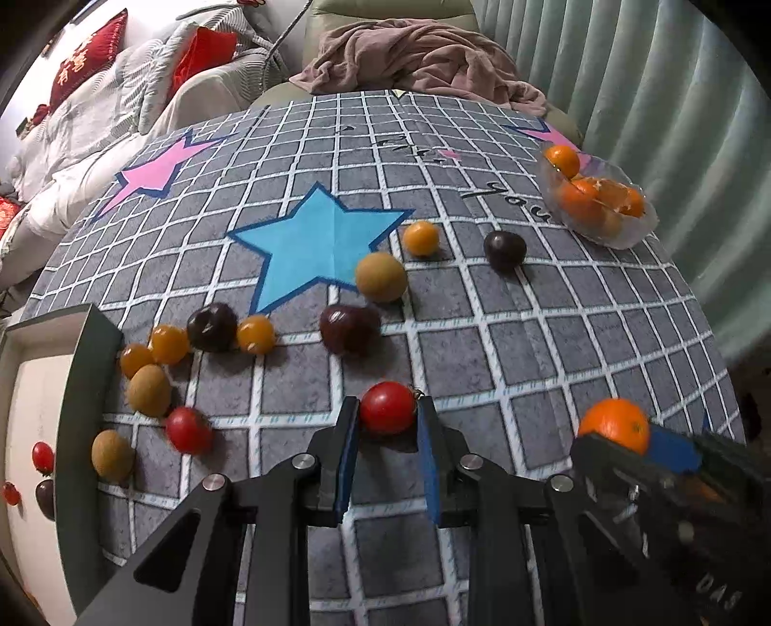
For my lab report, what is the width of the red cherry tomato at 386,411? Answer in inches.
0.9 in

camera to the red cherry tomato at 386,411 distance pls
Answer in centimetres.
11.1 cm

